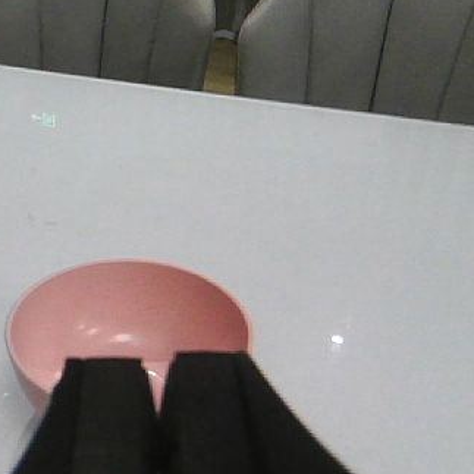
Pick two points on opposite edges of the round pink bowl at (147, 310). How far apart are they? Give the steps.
Physical span ~ 13.4 cm
Edge pixels: (6, 336), (249, 327)
Span in pixels = sqrt((249 - 6)**2 + (336 - 327)**2) = 243 px
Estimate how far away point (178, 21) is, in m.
1.230
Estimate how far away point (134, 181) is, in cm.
69.1
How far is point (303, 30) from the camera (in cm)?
119.1
